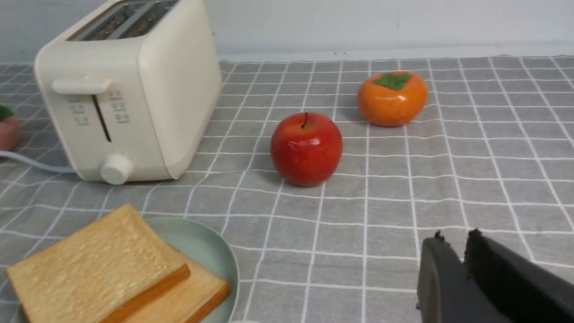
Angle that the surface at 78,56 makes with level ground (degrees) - 22°
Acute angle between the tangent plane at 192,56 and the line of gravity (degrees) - 0°
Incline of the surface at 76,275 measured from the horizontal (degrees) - 0°
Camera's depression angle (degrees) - 37°
